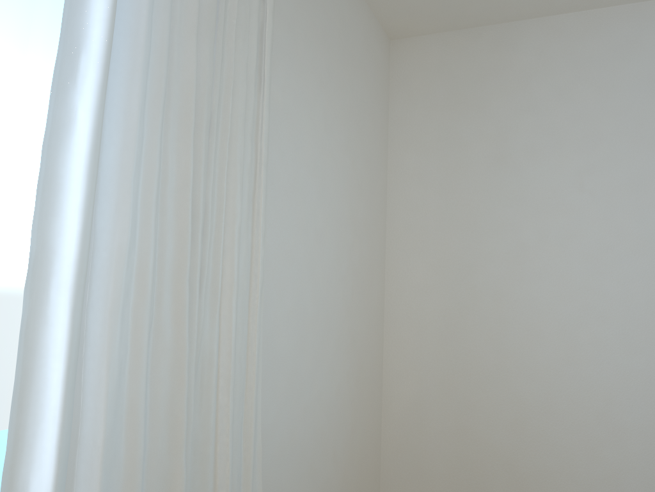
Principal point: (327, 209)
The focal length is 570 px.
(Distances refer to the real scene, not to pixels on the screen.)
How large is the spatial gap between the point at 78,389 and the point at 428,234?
2.10 meters

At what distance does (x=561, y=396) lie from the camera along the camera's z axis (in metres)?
2.50

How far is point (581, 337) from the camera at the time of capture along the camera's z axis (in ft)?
8.25

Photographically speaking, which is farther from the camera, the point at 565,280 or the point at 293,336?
the point at 565,280

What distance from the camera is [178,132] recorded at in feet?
4.07

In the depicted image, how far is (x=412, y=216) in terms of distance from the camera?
291cm

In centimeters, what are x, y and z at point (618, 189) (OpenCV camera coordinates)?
(132, -9, 256)

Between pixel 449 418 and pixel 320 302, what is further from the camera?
pixel 449 418

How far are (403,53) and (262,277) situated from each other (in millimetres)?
1941

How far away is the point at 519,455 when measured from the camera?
8.29 feet

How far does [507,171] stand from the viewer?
9.09ft

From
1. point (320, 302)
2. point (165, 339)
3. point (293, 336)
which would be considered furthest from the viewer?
point (320, 302)

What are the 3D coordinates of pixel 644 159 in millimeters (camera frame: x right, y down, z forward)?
(1426, -229, 2547)

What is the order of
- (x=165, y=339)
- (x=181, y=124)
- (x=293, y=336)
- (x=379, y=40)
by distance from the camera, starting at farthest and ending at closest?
(x=379, y=40), (x=293, y=336), (x=181, y=124), (x=165, y=339)

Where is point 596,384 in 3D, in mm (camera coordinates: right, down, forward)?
(1168, 757, 2459)

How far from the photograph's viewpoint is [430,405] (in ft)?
8.90

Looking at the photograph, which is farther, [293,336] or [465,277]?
[465,277]

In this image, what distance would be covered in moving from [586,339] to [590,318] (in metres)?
0.09

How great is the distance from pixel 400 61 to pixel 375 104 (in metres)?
0.41

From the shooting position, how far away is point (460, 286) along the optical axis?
276 centimetres

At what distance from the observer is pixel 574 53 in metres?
2.75

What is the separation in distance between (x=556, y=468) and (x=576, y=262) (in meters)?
0.90

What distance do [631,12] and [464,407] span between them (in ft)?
6.63
